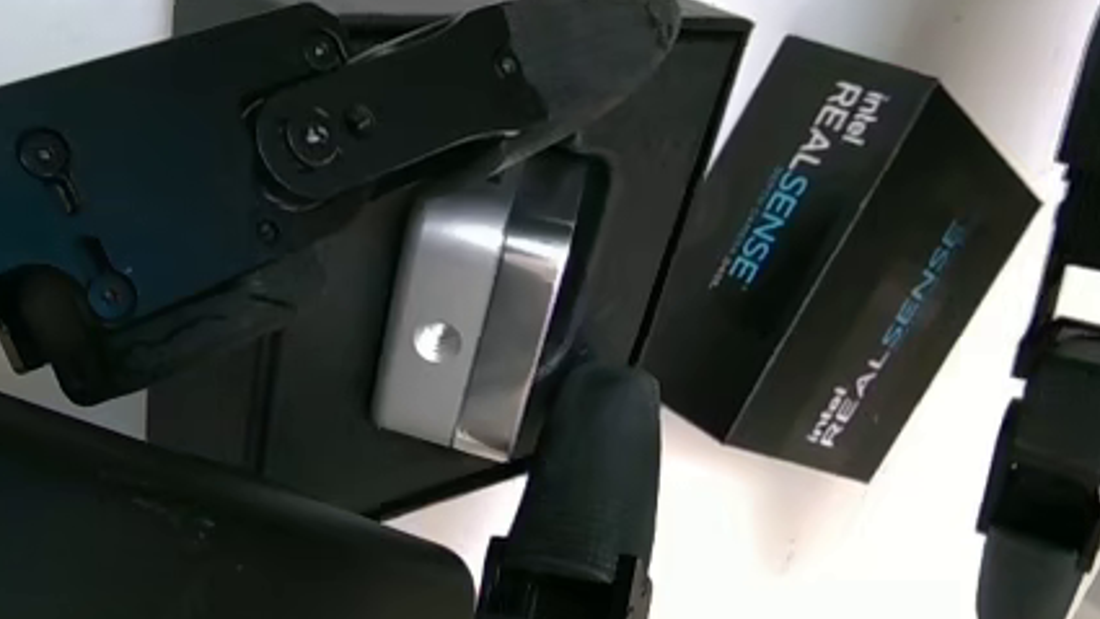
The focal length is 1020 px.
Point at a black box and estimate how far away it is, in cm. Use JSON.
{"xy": [860, 216], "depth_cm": 20.5}
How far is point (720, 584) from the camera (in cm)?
29.4
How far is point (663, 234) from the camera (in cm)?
17.2
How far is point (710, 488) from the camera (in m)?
0.269
